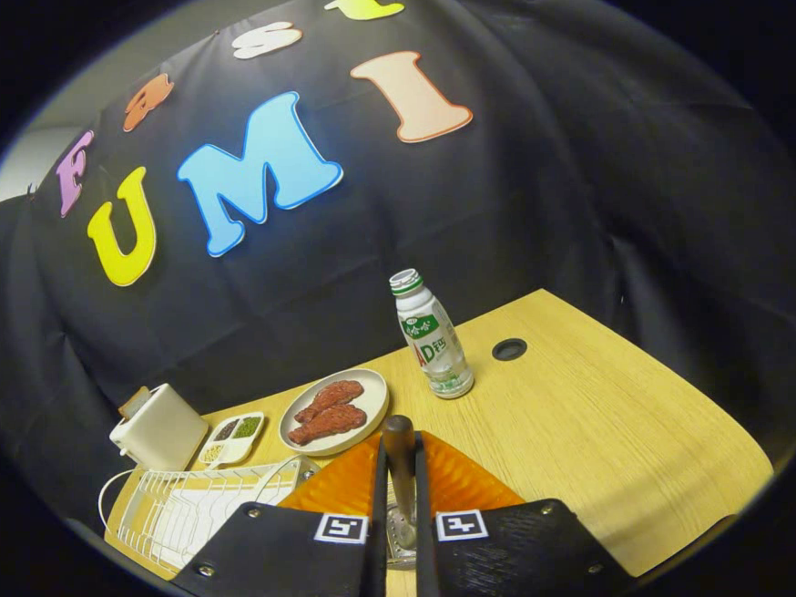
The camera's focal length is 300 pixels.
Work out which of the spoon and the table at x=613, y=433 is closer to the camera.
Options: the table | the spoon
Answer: the spoon
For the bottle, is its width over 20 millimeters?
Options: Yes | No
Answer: Yes
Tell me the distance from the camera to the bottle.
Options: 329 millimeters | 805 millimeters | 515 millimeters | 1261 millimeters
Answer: 329 millimeters
